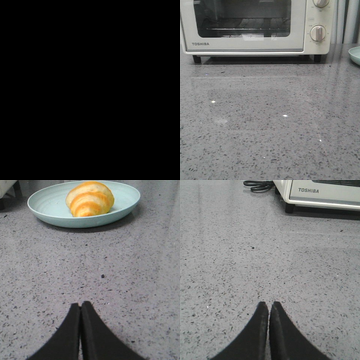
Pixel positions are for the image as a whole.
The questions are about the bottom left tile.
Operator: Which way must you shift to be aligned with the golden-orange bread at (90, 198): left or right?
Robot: Right
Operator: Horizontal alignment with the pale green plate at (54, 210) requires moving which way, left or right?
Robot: Left
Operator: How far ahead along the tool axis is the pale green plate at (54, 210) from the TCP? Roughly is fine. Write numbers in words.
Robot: Two hundred sixty-nine millimetres
